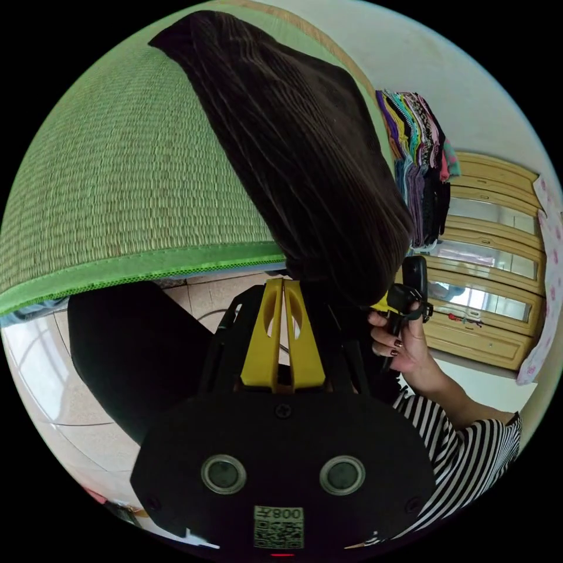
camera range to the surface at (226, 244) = 5.9 in.
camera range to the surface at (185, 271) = 4.9 in.
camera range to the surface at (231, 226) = 5.9 in.
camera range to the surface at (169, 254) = 4.5 in.
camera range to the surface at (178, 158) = 3.9 in.
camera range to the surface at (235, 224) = 6.0 in.
